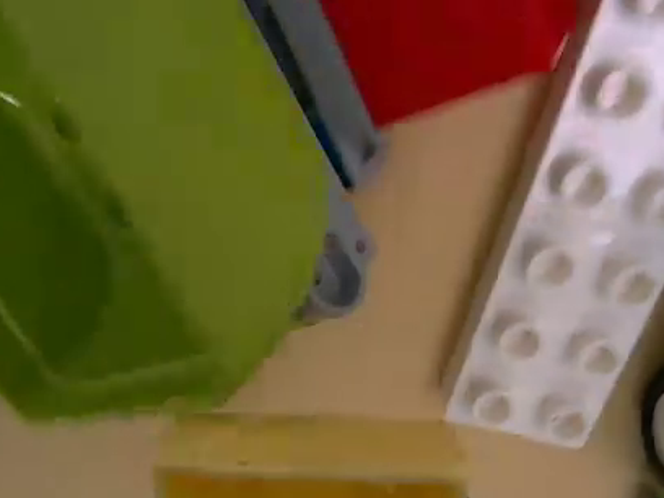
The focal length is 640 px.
Find the distance between the surface at (x=402, y=200) and the long white brick seen at (x=607, y=183). Report lengths in inches. Leave out the unit. 1.5
What's the range from the camera to the long white brick seen at (x=607, y=183)? Report lengths in inches. Leave out the unit. 4.5
Give the depth of the surface at (x=578, y=28) relative to the camera. Report lengths in inches. Leave out the unit. 4.4
